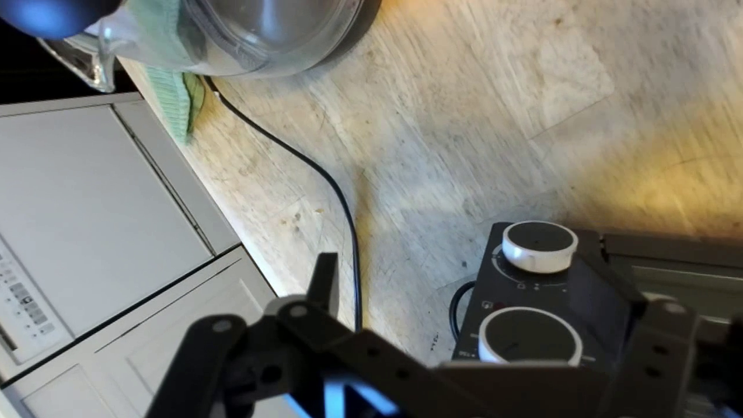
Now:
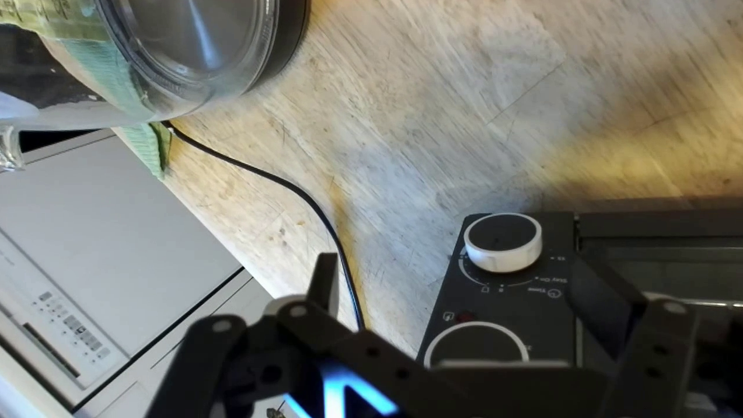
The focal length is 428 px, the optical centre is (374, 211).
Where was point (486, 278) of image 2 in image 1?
[521, 276]
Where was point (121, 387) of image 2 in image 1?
[59, 367]
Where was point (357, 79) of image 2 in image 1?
[411, 78]
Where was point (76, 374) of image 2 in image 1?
[13, 347]
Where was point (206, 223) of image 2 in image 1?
[217, 197]
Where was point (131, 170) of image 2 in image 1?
[111, 144]
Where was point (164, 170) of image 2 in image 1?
[187, 136]
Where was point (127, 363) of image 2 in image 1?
[71, 344]
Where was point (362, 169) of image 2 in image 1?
[395, 165]
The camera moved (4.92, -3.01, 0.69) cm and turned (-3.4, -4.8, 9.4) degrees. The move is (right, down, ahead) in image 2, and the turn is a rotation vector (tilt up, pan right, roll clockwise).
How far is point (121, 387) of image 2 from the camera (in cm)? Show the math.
In image 1: (59, 367)
Lens distortion: small
Corrected for the turn = (59, 367) rotated by (3.4, 4.8, -9.4) degrees = (142, 374)
Shift in x = 142 - 121 = 21 px
Pixels from centre = 142 - 374 = -232 px
Depth = (focal length × move right - pixels from centre × move ahead) / shift = (428 × 4.92 - (-232) × 0.69) / 21 = (2105.76 - (-160.08)) / 21 = 2265.84 / 21 = 107.9 cm
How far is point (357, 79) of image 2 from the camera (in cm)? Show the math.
In image 1: (411, 78)
Lens distortion: small
Corrected for the turn = (411, 78) rotated by (3.4, 4.8, -9.4) degrees = (423, 41)
Shift in x = 423 - 357 = 66 px
Pixels from centre = 423 - 374 = 49 px
Depth = (focal length × move right - pixels from centre × move ahead) / shift = (428 × 4.92 - 49 × 0.69) / 66 = (2105.76 - 33.81) / 66 = 2071.95 / 66 = 31.4 cm
